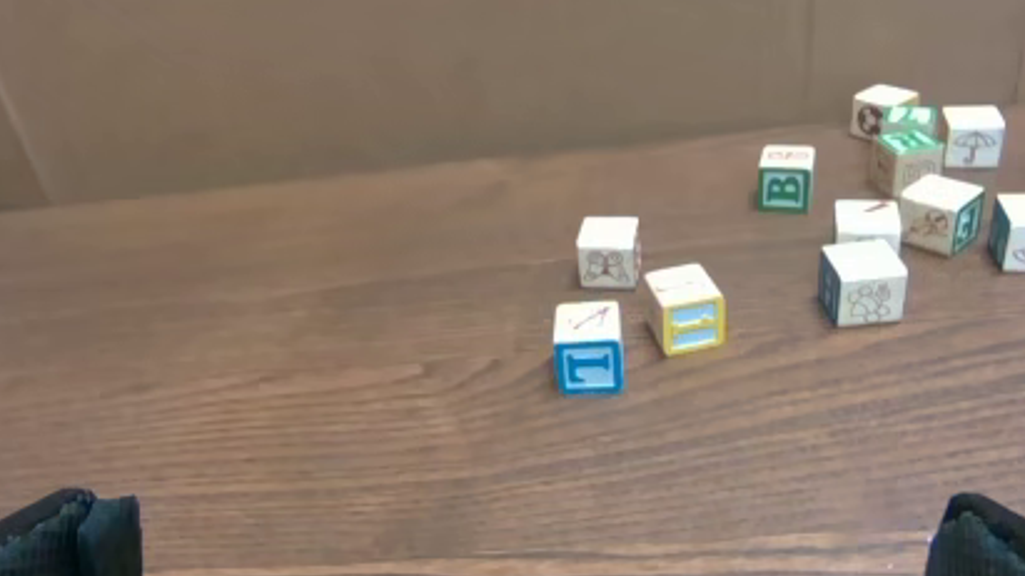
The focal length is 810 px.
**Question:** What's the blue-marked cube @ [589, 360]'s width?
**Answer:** 3.0 cm

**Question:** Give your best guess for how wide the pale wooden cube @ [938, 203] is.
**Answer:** 4.2 cm

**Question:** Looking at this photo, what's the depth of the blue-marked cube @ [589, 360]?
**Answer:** 36.5 cm

